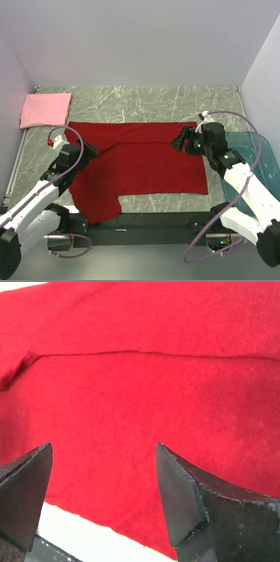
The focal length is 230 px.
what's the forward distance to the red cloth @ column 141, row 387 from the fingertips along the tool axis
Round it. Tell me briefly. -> About 14 cm.
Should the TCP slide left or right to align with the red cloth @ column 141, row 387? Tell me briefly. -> My answer: right.
